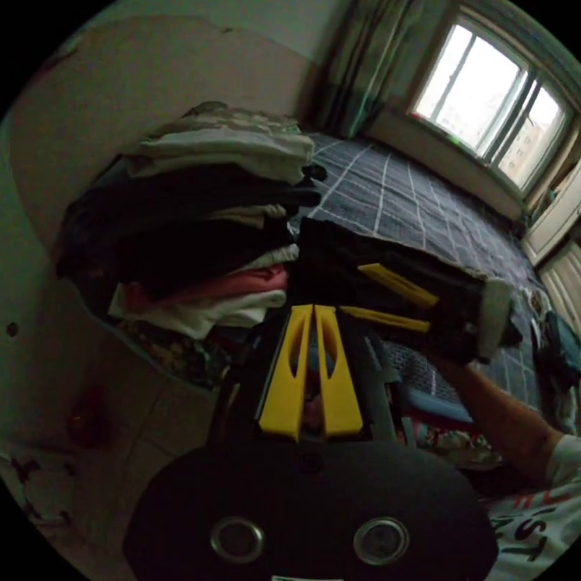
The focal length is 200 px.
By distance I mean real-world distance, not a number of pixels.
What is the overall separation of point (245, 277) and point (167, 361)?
0.198 metres

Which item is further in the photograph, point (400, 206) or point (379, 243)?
point (400, 206)

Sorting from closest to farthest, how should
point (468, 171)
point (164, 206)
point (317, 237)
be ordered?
point (164, 206) → point (317, 237) → point (468, 171)

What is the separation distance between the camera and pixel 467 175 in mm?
1465

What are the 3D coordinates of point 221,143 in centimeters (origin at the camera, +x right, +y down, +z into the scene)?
(-9.6, -19.8, 22.9)

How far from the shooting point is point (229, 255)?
30.5cm

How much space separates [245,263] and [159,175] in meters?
0.186

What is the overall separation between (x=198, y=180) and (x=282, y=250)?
0.184 metres

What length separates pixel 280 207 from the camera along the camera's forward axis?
32.1cm

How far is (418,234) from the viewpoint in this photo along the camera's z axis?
0.741 m

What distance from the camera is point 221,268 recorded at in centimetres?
29.3

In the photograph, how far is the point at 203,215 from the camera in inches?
10.79

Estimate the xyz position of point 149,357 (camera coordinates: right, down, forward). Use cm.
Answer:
(-25.6, 11.3, 30.8)

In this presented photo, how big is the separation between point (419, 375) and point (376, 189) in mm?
912

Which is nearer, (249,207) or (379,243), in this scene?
(249,207)

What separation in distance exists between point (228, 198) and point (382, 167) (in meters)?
1.435

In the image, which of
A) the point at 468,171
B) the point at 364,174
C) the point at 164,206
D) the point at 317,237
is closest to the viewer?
the point at 164,206

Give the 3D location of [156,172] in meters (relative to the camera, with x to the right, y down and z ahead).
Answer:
(-0.183, -0.161, 0.220)

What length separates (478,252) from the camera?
0.903m

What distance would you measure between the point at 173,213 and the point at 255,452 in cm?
28.8

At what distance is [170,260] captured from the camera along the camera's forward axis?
258 mm

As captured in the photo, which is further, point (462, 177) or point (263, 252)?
point (462, 177)

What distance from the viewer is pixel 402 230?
0.722m
